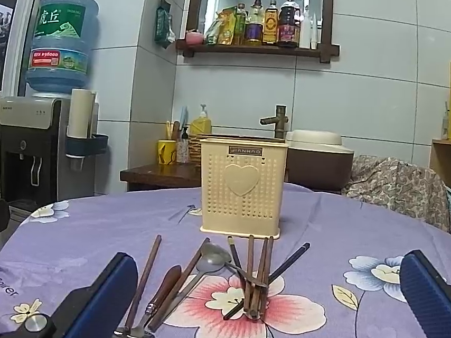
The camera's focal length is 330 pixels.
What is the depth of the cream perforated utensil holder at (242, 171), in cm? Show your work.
Actual size: about 13.1 cm
Edge pixels: (201, 183), (282, 191)
Size in the image = sqrt((282 - 201)^2 + (191 - 183)^2) = 81 px
Distance = focal length * actual size / size in the image = 330 * 13.1 / 81 = 53.4 cm
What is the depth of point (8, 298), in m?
0.23
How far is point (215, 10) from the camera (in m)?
1.51
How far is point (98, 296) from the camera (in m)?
0.08
